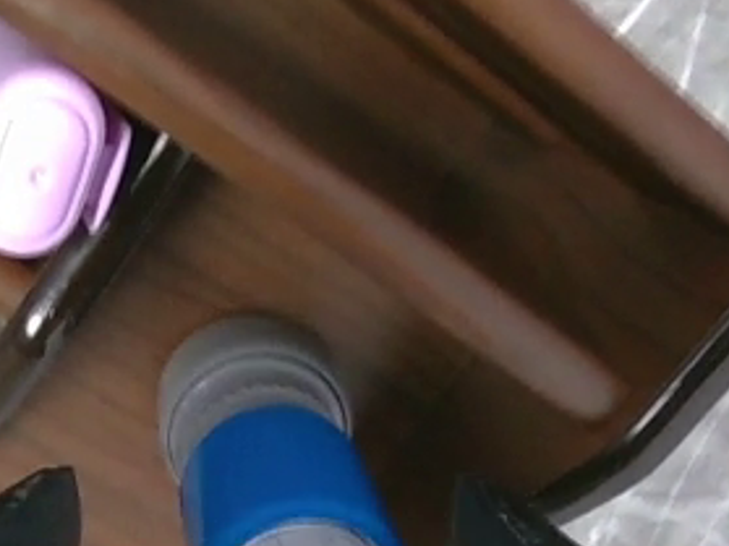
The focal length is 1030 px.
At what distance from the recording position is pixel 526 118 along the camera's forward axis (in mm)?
219

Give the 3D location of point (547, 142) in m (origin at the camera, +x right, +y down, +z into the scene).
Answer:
(0.037, -0.026, 0.217)

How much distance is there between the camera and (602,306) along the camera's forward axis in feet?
0.551

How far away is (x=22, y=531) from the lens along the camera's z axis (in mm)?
119

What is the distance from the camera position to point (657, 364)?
0.150 meters

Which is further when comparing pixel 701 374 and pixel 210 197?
pixel 210 197

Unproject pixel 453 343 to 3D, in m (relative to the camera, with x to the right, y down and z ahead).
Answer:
(0.016, 0.013, 0.189)

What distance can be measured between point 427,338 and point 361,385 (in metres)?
0.015

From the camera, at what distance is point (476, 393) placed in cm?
18.3

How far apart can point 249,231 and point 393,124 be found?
0.086 metres

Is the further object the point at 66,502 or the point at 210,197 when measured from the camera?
the point at 210,197

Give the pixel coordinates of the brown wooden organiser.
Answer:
(487, 87)

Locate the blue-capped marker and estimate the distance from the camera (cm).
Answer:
(283,531), 13.2 cm

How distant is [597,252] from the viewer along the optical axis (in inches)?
7.04

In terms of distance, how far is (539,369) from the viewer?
14.8 centimetres

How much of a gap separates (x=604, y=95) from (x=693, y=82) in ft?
0.517

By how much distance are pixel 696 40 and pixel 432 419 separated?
143 millimetres

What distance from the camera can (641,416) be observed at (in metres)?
0.147

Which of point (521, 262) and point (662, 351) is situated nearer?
point (662, 351)
